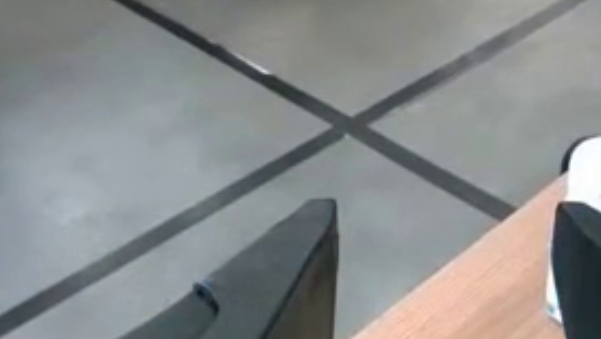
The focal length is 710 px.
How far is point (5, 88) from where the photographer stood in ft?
8.984

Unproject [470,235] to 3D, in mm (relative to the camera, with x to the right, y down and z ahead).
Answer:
(430, 164, 1757)

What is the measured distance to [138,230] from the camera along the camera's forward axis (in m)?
1.981

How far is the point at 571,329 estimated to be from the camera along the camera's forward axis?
0.310ft

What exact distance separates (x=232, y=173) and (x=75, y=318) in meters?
0.601

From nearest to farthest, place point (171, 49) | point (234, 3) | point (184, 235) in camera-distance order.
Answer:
point (184, 235), point (171, 49), point (234, 3)

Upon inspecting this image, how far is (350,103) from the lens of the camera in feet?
7.720

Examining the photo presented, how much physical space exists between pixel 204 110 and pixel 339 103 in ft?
1.503

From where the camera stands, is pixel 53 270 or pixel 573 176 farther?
pixel 53 270

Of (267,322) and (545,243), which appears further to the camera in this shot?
(545,243)

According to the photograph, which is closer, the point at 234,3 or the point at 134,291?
the point at 134,291

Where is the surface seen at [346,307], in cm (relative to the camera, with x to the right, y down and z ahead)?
(11.0, 31.2, 164.4)

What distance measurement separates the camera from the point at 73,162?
2.292 meters

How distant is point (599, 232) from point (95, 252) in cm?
193.6

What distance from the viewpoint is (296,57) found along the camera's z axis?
8.741ft

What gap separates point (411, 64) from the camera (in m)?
2.506

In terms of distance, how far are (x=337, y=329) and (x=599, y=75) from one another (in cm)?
133.1

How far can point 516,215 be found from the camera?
0.386 meters

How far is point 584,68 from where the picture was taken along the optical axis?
2333 mm

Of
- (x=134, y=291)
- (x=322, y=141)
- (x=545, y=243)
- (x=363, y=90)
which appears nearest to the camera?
(x=545, y=243)

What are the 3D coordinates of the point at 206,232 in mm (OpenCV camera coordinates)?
(-240, 163, 1931)

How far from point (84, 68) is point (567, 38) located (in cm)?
183.5

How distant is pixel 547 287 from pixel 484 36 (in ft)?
7.989
